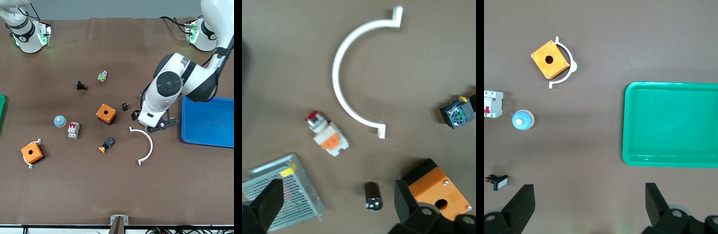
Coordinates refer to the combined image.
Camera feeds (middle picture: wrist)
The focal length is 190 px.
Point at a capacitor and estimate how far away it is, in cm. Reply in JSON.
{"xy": [373, 196], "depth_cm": 32.2}
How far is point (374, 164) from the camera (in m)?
0.351
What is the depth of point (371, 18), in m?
0.286
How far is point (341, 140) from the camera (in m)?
0.314
